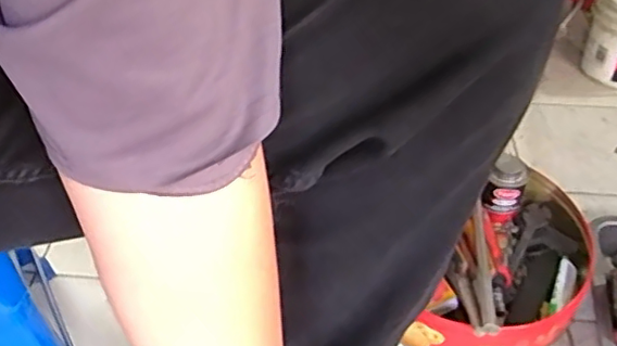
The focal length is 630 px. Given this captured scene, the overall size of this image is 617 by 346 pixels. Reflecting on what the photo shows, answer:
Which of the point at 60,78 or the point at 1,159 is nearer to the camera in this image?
the point at 60,78

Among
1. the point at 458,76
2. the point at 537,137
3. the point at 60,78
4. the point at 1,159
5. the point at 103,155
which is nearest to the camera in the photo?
the point at 60,78

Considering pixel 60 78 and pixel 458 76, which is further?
pixel 458 76

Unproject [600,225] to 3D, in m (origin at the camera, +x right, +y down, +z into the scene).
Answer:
(0.334, 0.060, 0.760)

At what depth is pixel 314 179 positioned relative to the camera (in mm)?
296

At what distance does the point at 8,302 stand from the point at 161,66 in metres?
0.314

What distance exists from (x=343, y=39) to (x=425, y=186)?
0.301 ft

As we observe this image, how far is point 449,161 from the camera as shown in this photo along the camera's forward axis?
0.309 meters

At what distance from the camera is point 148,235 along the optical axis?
257 millimetres

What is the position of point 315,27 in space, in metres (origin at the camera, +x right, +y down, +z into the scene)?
(0.002, -0.060, 0.260)

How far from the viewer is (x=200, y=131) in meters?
0.234

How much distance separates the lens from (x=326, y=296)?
0.355 meters

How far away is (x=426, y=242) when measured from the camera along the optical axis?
354mm

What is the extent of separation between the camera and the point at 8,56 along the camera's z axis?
0.695ft

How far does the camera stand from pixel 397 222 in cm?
32.6

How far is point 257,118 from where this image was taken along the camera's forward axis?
0.814 ft

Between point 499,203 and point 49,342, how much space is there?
519 mm

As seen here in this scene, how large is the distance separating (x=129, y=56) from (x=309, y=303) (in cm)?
19.7

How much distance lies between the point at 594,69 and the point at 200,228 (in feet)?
3.069

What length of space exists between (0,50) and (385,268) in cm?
23.4

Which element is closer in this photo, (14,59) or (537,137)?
(14,59)

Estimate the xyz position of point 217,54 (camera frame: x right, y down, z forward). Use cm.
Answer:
(-3.4, -4.4, 22.9)

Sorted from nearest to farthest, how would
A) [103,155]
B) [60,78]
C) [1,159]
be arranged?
[60,78], [103,155], [1,159]
